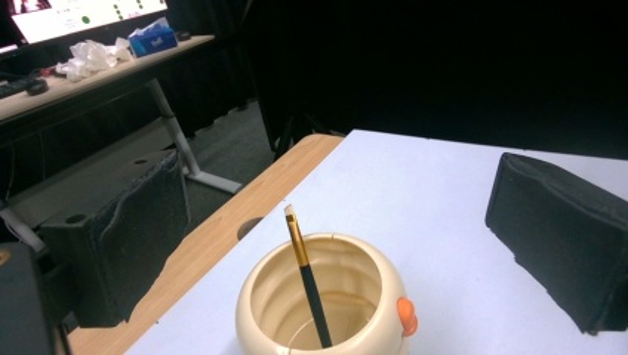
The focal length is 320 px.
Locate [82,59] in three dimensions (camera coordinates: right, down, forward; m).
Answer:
(-0.748, -0.380, 1.032)

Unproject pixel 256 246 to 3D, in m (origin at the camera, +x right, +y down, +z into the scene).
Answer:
(-0.063, 0.080, 0.367)

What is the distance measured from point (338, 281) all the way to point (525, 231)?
17.4 centimetres

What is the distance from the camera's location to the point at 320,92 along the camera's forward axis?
4.407 feet

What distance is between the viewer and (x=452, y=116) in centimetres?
95.1

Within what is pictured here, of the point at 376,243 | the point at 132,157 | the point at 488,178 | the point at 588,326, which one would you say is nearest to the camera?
the point at 588,326

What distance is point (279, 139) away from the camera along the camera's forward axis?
1540 millimetres

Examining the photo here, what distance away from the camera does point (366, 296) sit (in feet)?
0.753

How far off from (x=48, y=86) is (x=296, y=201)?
1.030 m

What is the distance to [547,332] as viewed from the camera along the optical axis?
0.237m

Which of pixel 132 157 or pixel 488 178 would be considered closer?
pixel 488 178

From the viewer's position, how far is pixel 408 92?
102.3 cm

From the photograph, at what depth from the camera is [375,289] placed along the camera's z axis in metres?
0.215

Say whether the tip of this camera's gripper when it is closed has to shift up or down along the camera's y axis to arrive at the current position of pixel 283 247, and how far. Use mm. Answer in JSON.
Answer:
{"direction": "down", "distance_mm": 42}

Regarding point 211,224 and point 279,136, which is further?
point 279,136

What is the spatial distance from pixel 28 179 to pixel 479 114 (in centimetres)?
166.1

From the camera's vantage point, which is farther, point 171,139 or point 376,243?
point 171,139

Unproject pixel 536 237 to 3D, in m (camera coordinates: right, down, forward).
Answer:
(0.052, 0.014, 0.074)

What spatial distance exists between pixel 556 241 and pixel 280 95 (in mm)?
1429

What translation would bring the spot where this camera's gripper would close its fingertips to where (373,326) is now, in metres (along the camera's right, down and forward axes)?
(0.021, 0.070, 0.052)

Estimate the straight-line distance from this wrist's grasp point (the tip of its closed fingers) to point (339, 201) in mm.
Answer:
295

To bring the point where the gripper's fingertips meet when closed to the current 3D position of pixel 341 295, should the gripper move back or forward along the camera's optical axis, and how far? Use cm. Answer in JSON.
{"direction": "forward", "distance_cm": 12.9}

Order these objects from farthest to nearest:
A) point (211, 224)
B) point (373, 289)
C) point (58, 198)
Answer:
point (58, 198)
point (211, 224)
point (373, 289)

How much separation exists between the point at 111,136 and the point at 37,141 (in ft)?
1.031

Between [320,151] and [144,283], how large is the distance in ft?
1.608

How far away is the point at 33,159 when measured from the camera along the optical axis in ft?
4.199

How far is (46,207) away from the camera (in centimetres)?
130.5
